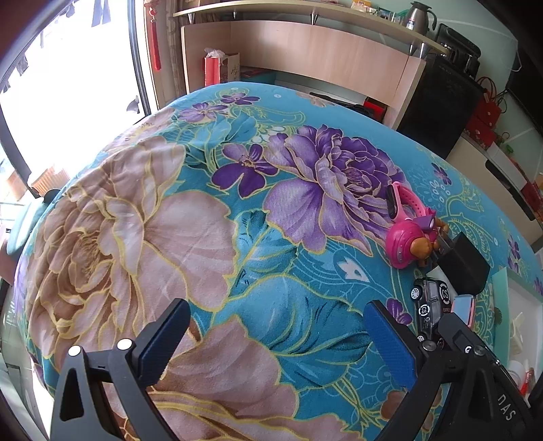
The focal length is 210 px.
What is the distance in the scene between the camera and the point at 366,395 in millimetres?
107

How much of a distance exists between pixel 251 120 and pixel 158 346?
0.934 ft

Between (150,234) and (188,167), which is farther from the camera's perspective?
(188,167)

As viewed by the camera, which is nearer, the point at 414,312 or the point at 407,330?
the point at 407,330

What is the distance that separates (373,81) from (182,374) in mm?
1463

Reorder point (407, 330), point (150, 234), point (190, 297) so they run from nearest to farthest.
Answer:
point (407, 330) < point (190, 297) < point (150, 234)

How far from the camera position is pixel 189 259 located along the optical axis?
150 millimetres

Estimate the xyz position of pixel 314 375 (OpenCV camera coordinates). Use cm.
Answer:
(2.6, 9.0, 11.6)

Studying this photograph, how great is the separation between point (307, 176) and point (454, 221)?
0.718 feet

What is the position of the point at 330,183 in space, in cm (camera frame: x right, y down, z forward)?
(5.7, -5.8, 20.7)

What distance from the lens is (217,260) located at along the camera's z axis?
0.152 metres

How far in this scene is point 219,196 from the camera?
18.5cm

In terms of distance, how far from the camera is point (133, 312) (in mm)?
124

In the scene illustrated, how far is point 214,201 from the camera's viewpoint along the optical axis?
0.594 ft

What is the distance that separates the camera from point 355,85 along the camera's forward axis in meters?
0.975

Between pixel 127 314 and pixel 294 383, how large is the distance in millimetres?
130

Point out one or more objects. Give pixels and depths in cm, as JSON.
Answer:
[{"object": "toy car", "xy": [431, 305], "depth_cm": 12.9}]

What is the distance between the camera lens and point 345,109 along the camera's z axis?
1.061ft
